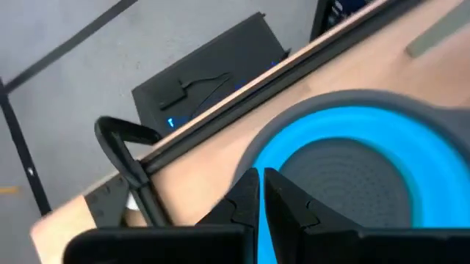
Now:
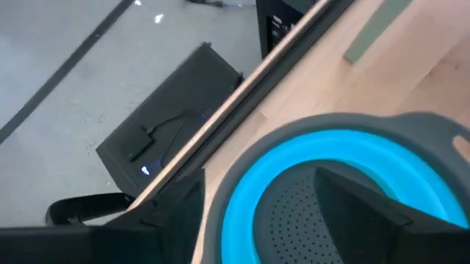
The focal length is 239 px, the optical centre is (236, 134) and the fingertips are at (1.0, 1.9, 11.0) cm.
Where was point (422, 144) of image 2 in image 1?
[463, 140]
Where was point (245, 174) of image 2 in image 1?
[277, 135]
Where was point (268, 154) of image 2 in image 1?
[306, 118]
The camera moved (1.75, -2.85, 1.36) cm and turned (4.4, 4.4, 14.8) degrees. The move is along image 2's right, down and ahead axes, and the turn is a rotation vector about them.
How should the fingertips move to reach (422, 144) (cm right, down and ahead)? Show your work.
In image 1: (463, 140)
Lens distortion: small
Without the rotation = (463, 140) rotated by (-4.4, -4.4, -14.8) degrees = (427, 105)
Parallax in y = 105 - 144 = -39 px
Pixels from centre = 105 - 134 = -29 px
Depth = (focal length * move down - pixels from centre * move ahead) / parallax = (239 * (-2.85) - (-29) * 1.36) / (-39) = (-681.15 - (-39.44)) / (-39) = -641.71 / (-39) = 16.5 cm
Right of the camera ~ 13.0 cm
Down from the camera ~ 0.7 cm
From the fingertips = (right, down, depth) - fingertips = (13.0, 0.7, 16.5) - (1.0, 1.9, 11.0) = (12.0, -1.2, 5.5) cm
Between the fingers? no
